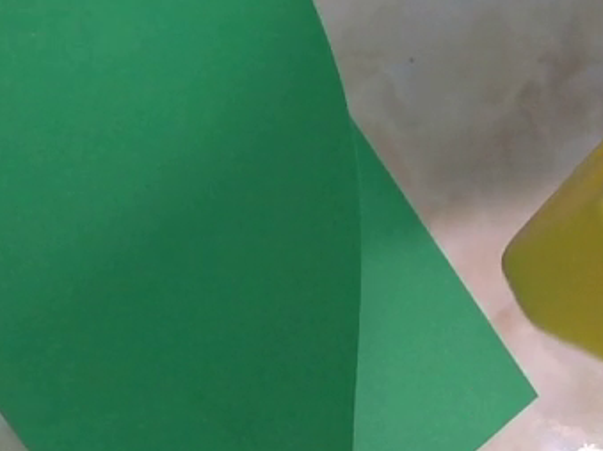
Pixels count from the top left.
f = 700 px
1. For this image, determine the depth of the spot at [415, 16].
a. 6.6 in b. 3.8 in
a
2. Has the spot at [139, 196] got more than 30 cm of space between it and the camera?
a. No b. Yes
a
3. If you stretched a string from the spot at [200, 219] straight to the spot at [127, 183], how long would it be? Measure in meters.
0.017 m
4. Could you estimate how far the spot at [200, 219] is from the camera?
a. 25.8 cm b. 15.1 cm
b
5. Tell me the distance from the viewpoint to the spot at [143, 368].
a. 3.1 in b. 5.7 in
b
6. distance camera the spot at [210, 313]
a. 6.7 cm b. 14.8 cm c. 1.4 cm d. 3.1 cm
b
